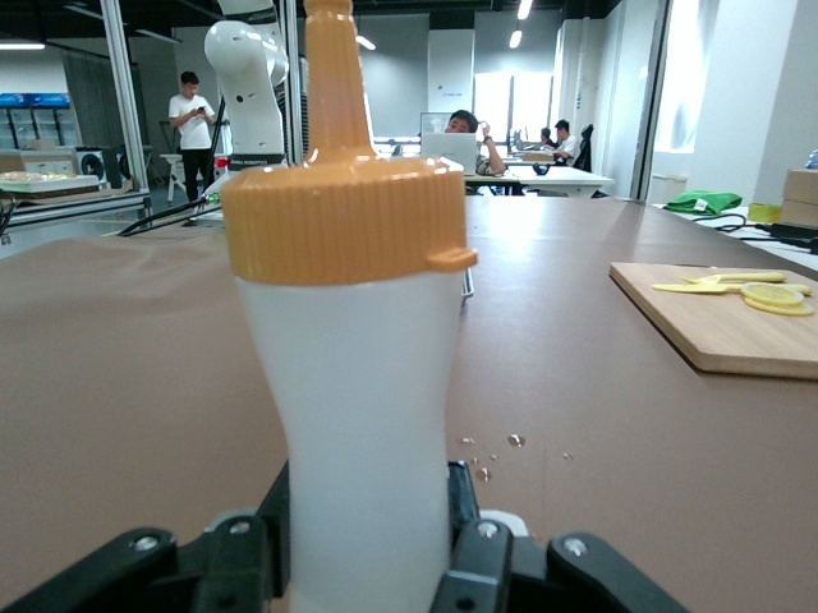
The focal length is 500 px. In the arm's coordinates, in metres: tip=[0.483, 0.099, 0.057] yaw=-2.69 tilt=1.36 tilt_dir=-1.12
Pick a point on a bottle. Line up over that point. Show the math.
Bottle: pixel (359, 408)
Where the gripper would land: below the image
Error right in the image ≈ 0.000 m
Error up in the image ≈ -0.042 m, ignoring height (the point only appears above the landing spot because of the viewpoint)
Image right, in the arm's axes = (cos(yaw), sin(yaw)) = (cos(-2.69), sin(-2.69)) = (-0.900, -0.436)
Image up, in the arm's axes = (-sin(yaw), cos(yaw)) = (0.436, -0.900)
Move = error right × image right + error up × image up = 0.000 × (-0.900, -0.436) + (-0.042) × (0.436, -0.900) = (-0.018, 0.038) m
Goal = tip + move = (0.483, 0.099) + (-0.018, 0.038) = (0.465, 0.137) m
Length of the move = √((-0.018)² + 0.038²) = 0.042 m
Already lined up (within 0.02 m)? 0.042 ≥ 0.02, so no
